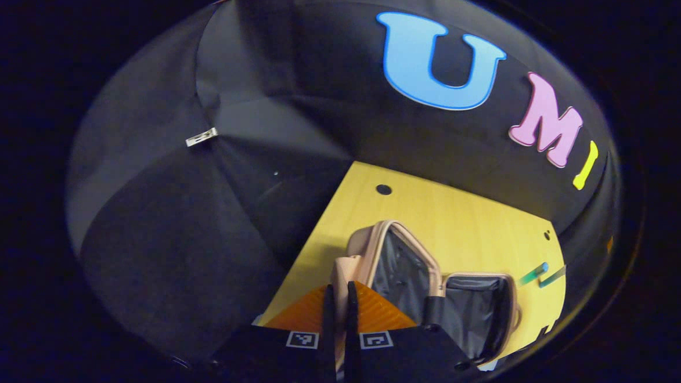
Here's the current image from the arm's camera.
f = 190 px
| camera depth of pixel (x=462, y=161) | 21in. |
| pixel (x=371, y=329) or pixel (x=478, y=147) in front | Pixel (x=371, y=329). |
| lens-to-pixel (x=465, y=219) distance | 21in. |
